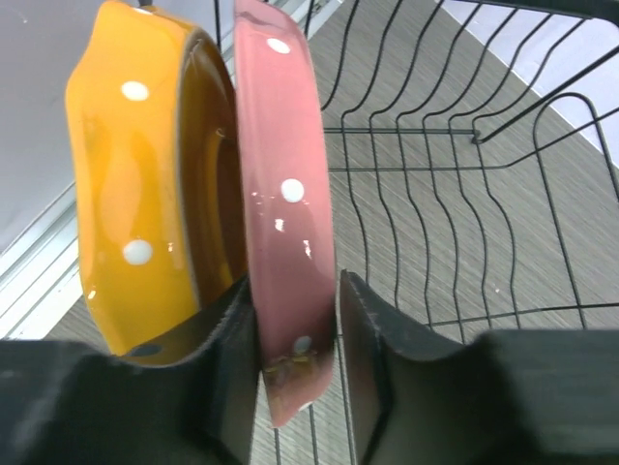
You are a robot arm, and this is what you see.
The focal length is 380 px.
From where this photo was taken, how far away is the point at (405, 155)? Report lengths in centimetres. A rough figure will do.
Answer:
Roughly 35 cm.
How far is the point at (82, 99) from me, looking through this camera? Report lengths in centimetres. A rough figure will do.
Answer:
It's about 10 cm away.
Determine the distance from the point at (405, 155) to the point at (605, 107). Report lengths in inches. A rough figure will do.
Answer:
Around 9 in.
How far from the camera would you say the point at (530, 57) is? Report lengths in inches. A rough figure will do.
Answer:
Depth: 16 in.
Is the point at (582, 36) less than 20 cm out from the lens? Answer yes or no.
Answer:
no
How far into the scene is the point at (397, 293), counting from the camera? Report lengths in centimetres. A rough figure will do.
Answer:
Depth: 32 cm.
